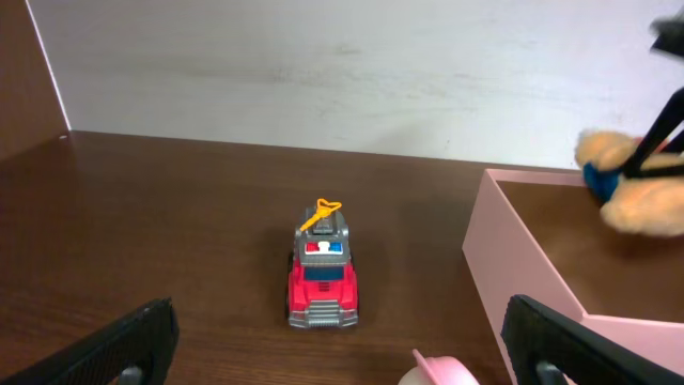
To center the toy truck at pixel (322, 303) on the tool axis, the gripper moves 1.7 cm left and 12.9 cm down.
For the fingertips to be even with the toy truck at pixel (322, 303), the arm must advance 14.0 cm.
